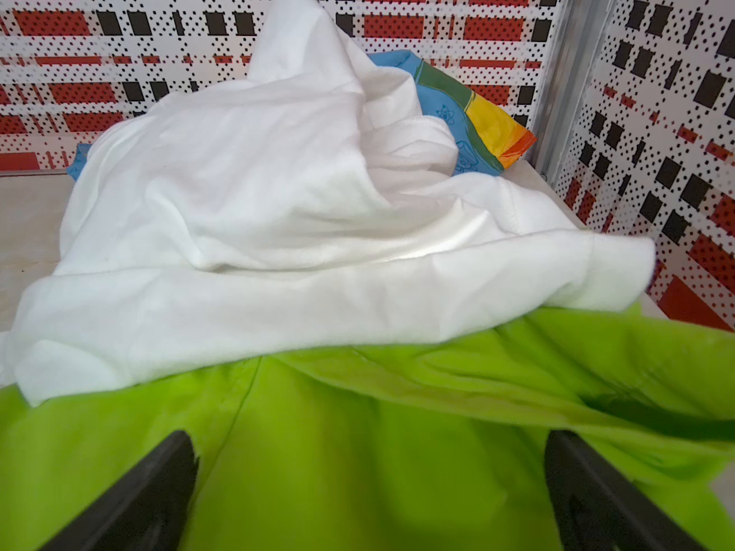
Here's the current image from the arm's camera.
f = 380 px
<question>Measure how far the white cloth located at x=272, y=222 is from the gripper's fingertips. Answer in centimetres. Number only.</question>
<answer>7.4</answer>
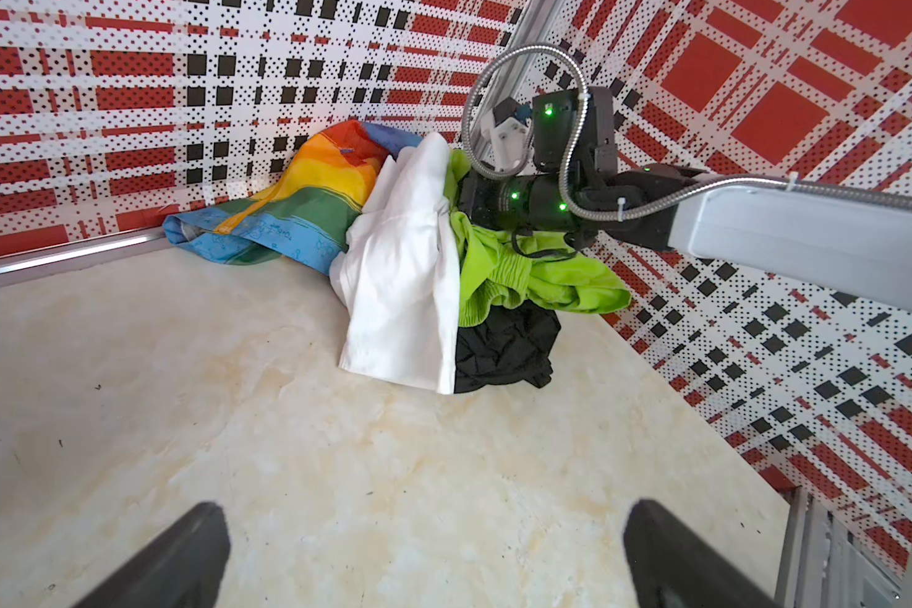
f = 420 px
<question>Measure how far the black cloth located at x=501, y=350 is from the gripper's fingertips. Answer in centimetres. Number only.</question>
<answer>43.2</answer>
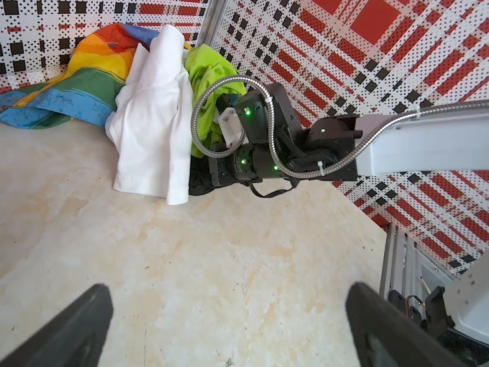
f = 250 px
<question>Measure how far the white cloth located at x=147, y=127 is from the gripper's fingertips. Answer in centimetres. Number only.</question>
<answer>33.9</answer>
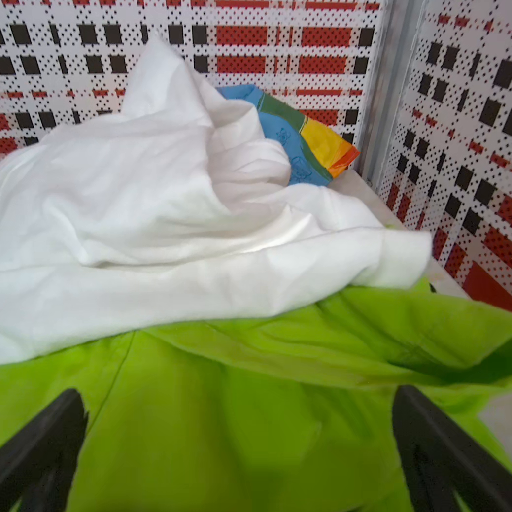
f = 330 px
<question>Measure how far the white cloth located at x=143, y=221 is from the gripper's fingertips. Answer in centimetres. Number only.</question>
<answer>8.5</answer>
